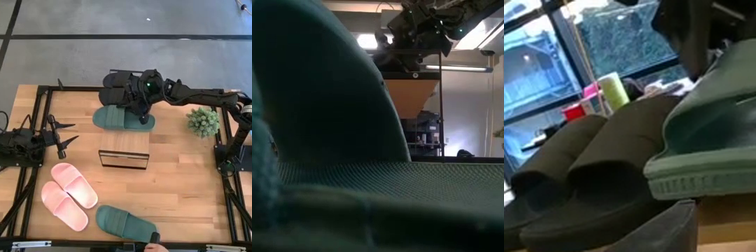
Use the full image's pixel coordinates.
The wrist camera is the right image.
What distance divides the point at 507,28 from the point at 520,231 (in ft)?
13.44

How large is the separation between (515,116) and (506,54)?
554 millimetres

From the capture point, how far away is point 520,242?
32.3 cm

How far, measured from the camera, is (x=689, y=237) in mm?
91

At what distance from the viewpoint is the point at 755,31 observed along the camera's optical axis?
306mm

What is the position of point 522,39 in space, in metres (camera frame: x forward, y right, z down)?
(4.183, -0.847, -0.713)

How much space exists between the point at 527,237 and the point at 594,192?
1.92 inches

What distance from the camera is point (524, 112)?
14.525 ft

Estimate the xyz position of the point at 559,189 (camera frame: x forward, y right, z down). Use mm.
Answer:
(346, -47, 45)

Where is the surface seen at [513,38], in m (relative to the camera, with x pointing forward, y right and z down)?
(4.225, -0.931, -0.728)

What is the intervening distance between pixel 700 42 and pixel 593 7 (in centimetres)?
359.1

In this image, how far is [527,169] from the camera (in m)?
0.37

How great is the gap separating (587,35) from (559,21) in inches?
10.43

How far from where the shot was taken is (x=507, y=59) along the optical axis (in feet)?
14.21

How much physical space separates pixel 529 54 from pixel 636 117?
4.00m

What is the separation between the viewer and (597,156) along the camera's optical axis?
12.08 inches

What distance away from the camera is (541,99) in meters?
4.30

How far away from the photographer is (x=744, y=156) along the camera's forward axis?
0.21 m
